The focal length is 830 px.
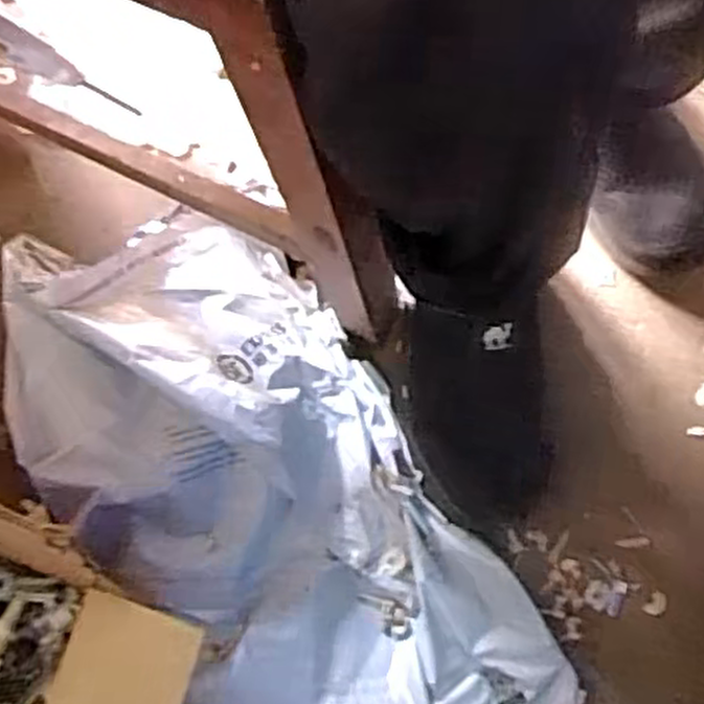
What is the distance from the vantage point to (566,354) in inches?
25.47

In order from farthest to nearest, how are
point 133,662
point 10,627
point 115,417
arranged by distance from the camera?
point 115,417
point 10,627
point 133,662

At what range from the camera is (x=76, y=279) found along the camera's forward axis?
1.883 ft

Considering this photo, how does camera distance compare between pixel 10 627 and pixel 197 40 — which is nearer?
pixel 10 627

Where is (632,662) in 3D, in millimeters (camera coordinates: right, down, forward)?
(197, 218, 585)

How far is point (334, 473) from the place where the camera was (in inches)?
24.08

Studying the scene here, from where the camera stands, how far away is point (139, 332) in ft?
1.878

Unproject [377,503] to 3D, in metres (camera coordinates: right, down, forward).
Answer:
(0.018, 0.110, 0.602)

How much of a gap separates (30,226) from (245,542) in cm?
34.5

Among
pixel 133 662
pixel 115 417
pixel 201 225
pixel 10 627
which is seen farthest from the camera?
pixel 201 225

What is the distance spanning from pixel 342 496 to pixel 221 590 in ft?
0.359

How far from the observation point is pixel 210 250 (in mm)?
641

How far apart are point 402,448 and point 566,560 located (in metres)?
0.143

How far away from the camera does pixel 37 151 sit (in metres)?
0.720

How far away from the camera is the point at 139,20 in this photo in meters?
0.699

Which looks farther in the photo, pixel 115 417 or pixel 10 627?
pixel 115 417

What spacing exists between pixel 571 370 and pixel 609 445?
0.063 meters

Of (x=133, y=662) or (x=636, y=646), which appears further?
(x=636, y=646)

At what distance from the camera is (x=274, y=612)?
589 mm

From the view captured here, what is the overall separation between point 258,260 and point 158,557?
0.780 ft

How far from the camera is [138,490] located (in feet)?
1.845

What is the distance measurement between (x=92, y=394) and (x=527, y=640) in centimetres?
34.7

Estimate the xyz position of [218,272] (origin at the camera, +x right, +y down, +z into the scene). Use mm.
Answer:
(-102, -61, 636)
